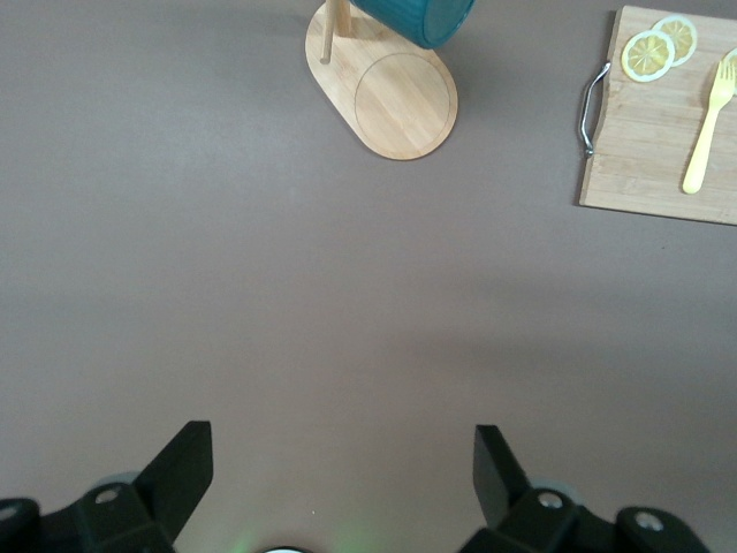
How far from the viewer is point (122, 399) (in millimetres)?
626

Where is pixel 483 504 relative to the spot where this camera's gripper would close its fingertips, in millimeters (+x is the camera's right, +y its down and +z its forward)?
(45, 7, -27)

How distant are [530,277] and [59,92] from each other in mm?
652

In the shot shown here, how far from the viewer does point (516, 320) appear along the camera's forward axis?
0.613 m

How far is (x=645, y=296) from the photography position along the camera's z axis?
2.000 feet

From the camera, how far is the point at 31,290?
0.599m

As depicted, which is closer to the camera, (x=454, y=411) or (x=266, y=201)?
(x=266, y=201)

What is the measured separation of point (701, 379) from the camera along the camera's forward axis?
2.069 feet

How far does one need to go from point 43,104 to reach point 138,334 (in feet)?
1.037

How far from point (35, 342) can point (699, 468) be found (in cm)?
96.8

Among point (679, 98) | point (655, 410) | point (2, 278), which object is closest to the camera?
point (679, 98)

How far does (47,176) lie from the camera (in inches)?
22.60

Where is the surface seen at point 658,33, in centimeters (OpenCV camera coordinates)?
(34.3, -29.7, 53.2)

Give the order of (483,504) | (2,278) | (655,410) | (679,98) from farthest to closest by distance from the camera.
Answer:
(655,410) > (2,278) > (679,98) > (483,504)

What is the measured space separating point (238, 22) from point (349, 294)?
36.7 centimetres

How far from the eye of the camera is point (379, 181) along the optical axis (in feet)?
1.904

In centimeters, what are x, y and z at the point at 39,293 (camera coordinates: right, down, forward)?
(-45.0, 1.6, 59.9)

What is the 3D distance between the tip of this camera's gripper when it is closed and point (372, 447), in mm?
510

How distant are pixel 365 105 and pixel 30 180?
445 millimetres

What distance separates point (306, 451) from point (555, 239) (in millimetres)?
456

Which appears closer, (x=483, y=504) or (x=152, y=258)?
(x=483, y=504)

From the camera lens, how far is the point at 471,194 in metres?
0.584

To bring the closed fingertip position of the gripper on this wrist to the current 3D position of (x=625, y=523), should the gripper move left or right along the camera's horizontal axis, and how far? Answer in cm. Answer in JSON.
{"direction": "right", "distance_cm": 6.5}

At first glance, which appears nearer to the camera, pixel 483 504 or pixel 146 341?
pixel 483 504

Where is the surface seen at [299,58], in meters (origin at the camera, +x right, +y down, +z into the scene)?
(-0.090, -0.279, 0.554)

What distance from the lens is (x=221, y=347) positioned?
61.5cm

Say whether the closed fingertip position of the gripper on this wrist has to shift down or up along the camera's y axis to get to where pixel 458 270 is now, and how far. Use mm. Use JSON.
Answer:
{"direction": "up", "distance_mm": 77}
